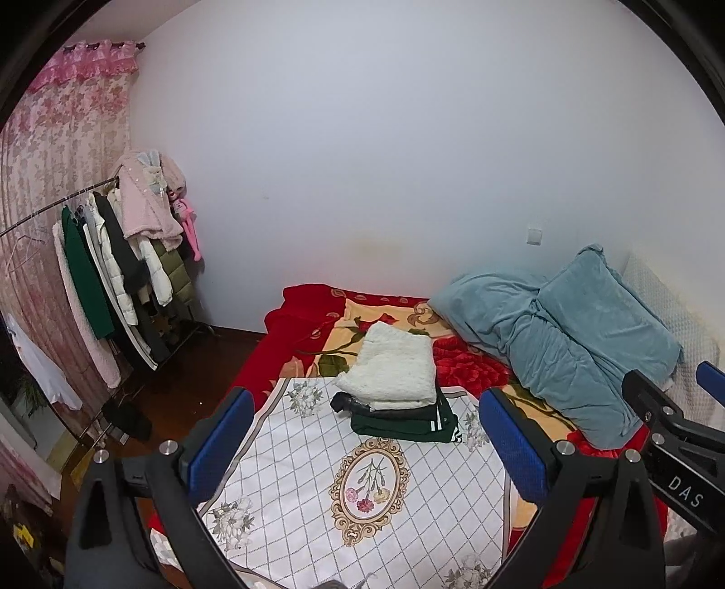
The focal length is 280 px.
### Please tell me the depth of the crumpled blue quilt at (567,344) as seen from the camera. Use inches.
31

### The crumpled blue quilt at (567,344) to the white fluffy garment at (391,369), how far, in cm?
65

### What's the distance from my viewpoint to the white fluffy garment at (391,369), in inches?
30

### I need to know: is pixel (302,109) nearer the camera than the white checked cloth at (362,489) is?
no

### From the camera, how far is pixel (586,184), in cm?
93

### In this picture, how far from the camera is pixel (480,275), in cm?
107

